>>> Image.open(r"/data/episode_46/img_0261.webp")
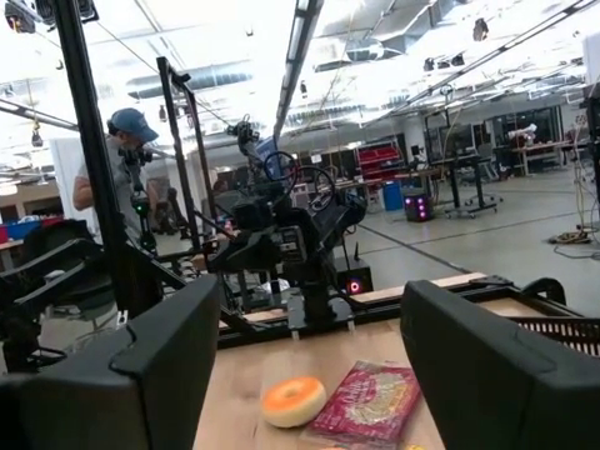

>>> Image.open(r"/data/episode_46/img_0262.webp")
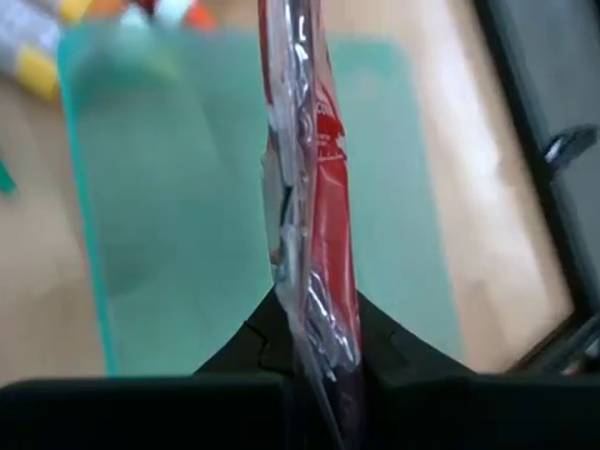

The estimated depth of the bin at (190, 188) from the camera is 0.23 m.
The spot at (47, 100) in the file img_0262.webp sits 0.20 m from the camera.
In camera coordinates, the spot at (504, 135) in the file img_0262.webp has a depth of 0.39 m.
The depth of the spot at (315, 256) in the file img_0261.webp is 0.73 m.
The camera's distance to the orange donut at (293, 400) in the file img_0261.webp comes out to 0.50 m.
